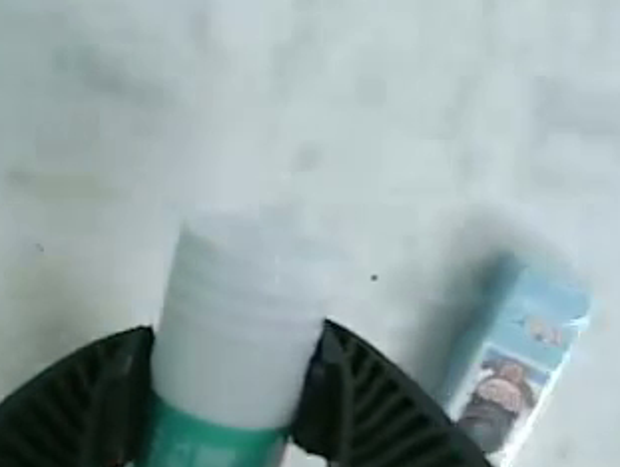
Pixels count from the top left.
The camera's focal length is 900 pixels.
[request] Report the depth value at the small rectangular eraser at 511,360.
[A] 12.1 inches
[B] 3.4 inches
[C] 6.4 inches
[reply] [C] 6.4 inches
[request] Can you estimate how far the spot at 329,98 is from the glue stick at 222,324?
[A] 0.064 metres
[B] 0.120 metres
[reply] [A] 0.064 metres
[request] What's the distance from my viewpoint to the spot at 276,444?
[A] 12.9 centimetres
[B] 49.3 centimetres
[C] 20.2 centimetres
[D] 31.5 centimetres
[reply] [A] 12.9 centimetres
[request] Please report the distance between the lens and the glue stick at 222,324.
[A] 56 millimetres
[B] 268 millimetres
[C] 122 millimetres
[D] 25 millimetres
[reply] [C] 122 millimetres
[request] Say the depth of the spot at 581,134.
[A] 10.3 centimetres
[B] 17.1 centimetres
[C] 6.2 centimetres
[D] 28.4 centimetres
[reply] [B] 17.1 centimetres
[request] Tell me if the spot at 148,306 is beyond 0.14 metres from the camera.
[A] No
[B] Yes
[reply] [B] Yes
